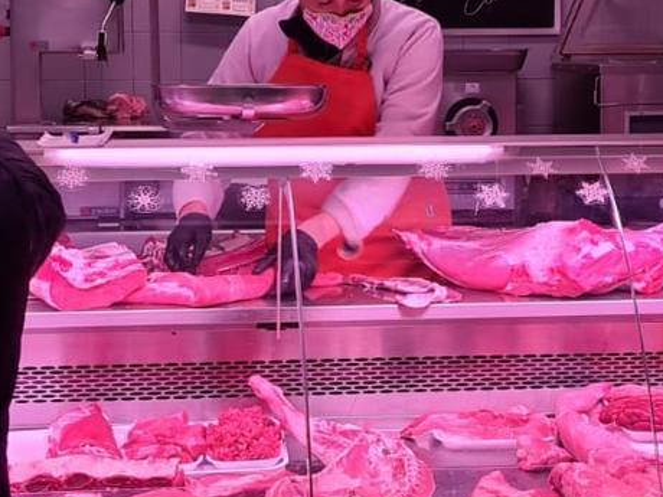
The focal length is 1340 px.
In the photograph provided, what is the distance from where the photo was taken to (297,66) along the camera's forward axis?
405 centimetres

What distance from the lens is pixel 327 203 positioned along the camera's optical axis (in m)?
2.94

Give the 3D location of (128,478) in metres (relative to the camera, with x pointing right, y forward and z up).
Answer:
(-0.41, 2.78, -0.47)

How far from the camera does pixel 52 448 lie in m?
2.91

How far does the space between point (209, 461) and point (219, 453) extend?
0.03 meters

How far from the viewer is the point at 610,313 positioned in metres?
3.02

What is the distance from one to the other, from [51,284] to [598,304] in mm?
1218

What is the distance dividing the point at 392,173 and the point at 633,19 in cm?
377

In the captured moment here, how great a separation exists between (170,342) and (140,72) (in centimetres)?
426

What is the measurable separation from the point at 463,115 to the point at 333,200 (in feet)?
11.7

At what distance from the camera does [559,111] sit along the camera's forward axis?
6.74 m

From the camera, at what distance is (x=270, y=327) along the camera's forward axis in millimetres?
2987

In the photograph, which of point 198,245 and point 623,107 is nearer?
point 198,245

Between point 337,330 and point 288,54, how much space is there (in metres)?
1.32

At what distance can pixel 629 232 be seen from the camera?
3.03 m

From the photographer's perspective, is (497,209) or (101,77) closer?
(497,209)

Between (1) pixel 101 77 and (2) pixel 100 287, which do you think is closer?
(2) pixel 100 287

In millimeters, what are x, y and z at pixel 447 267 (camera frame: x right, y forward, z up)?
(266, 3078, -42)

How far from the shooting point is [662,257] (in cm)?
309

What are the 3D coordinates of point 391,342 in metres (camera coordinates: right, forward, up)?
(0.14, 3.04, -0.21)

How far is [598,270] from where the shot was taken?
3025mm
